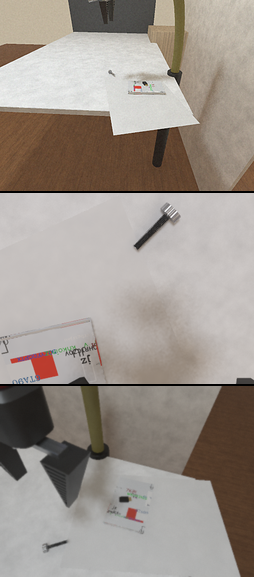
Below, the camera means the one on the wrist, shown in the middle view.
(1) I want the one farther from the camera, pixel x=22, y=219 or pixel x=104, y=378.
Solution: Pixel x=104, y=378.
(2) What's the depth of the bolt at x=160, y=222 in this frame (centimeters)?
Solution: 36.7 centimeters.
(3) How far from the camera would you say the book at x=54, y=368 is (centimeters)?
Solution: 41.0 centimeters.
